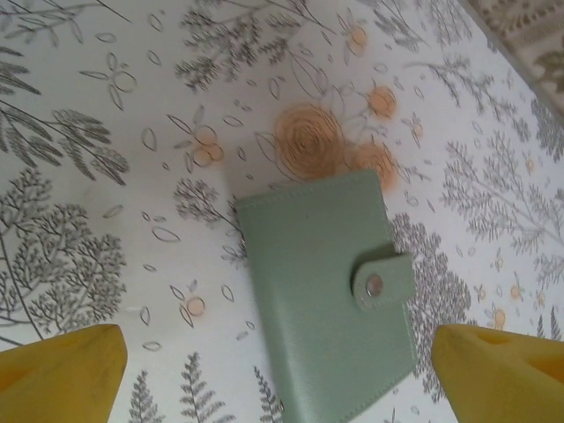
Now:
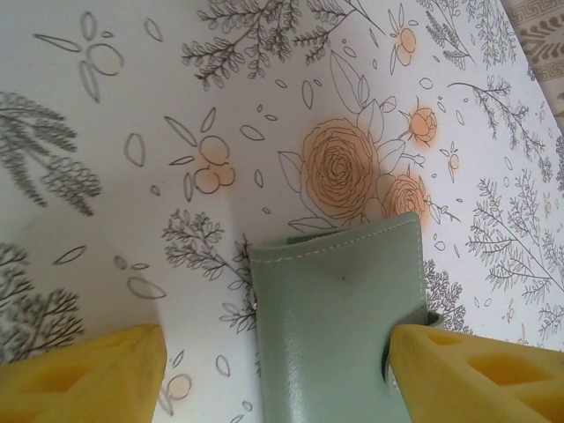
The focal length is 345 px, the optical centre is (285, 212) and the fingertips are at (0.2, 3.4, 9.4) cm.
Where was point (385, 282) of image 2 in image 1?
[346, 222]
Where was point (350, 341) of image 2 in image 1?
[319, 266]
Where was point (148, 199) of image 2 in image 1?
[161, 172]
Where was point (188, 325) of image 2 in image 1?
[198, 261]
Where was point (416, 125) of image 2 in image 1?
[375, 103]
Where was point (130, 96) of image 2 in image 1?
[143, 104]
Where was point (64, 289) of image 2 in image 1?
[111, 234]
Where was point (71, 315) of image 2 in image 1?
[117, 252]
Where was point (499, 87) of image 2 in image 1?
[457, 62]
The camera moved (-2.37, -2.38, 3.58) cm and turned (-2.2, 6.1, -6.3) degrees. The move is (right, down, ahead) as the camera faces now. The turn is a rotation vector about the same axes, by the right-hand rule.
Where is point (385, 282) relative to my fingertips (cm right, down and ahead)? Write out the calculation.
Same point in image 1: (346, 222)
Lens distortion: small
With the camera's turn undone = (346, 222) rotated by (2.2, -6.1, 6.3) degrees = (308, 213)
Parallax in x = 308 − 385 = -77 px
Pixels from centre = 308 − 285 = 23 px
Depth = (focal length × move right − pixels from centre × move ahead) ÷ parallax = (345 × (-2.37) − 23 × 3.58) ÷ (-77) = (-817.65 − 82.34) ÷ (-77) = -899.99 ÷ (-77) = 11.7 cm
Right of the camera = (x − centre x) × depth ÷ focal length = (385 − 285) × 11.7 ÷ 345 = 3.4 cm
Down from the camera = (y − centre y) × depth ÷ focal length = (282 − 212) × 11.7 ÷ 345 = 2.4 cm
From the fingertips = (right, down, depth) − fingertips = (3.4, 2.4, 11.7) − (0.2, 3.4, 9.4) = (3.2, -1.0, 2.3) cm
Between the fingers? no
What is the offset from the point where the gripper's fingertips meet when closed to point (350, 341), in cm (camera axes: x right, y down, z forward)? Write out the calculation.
Same point in image 1: (319, 266)
Lens distortion: small
With the camera's turn undone = (319, 266) rotated by (2.2, -6.1, 6.3) degrees = (277, 254)
Parallax in y = 254 − 341 = -87 px
Pixels from centre = 254 − 212 = 42 px
Depth = (focal length × move down − pixels from centre × move ahead) ÷ parallax = (345 × (-2.38) − 42 × 3.58) ÷ (-87) = (-821.1 − 150.36) ÷ (-87) = -971.46 ÷ (-87) = 11.2 cm
Right of the camera = (x − centre x) × depth ÷ focal length = (350 − 285) × 11.2 ÷ 345 = 2.1 cm
Down from the camera = (y − centre y) × depth ÷ focal length = (341 − 212) × 11.2 ÷ 345 = 4.2 cm
From the fingertips = (right, down, depth) − fingertips = (2.1, 4.2, 11.2) − (0.2, 3.4, 9.4) = (1.9, 0.8, 1.8) cm
Between the fingers? maybe
